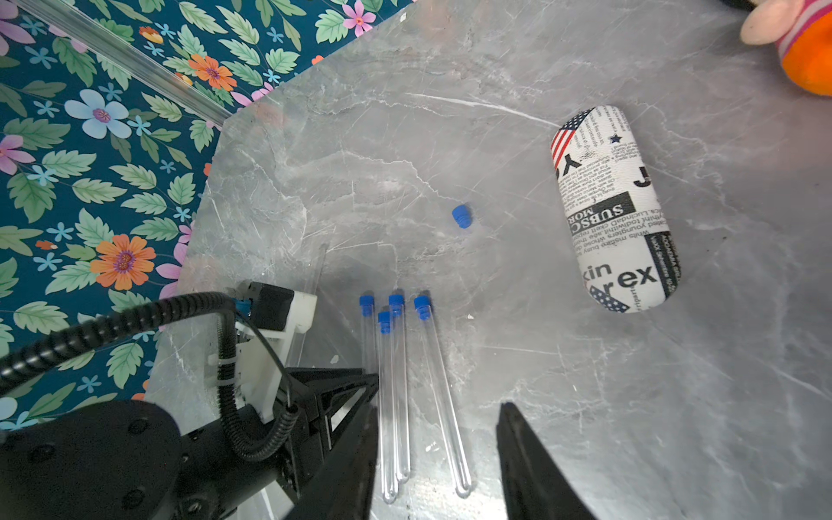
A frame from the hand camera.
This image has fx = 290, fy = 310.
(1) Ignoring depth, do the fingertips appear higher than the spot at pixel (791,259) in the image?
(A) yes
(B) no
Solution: (B) no
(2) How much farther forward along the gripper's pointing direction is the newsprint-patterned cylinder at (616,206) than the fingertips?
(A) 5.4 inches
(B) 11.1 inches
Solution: (A) 5.4 inches
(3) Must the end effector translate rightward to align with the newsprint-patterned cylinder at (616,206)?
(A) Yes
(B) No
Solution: (A) Yes
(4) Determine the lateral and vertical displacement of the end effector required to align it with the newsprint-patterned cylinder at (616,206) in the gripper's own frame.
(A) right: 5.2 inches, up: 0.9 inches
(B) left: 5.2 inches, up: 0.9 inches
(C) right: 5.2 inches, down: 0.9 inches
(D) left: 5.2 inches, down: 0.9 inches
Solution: (A) right: 5.2 inches, up: 0.9 inches
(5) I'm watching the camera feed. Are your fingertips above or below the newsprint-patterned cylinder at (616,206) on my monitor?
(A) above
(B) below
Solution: (B) below
